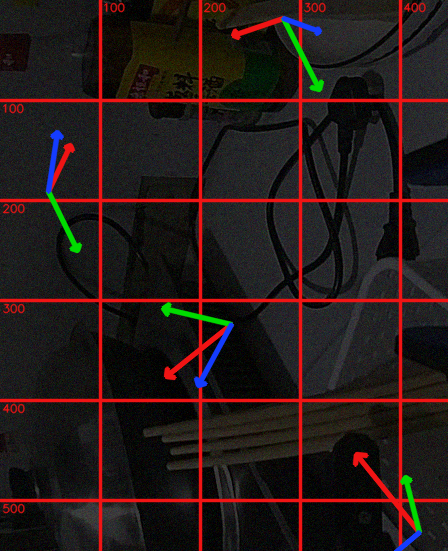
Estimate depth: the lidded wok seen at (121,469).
380 mm
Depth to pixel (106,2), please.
362 mm
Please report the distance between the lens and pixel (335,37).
307 mm
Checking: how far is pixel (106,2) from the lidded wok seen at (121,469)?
390 mm
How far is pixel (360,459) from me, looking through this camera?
179 mm
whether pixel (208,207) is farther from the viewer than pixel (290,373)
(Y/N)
Y
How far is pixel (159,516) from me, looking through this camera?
361 mm
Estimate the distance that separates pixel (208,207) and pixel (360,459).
442 mm
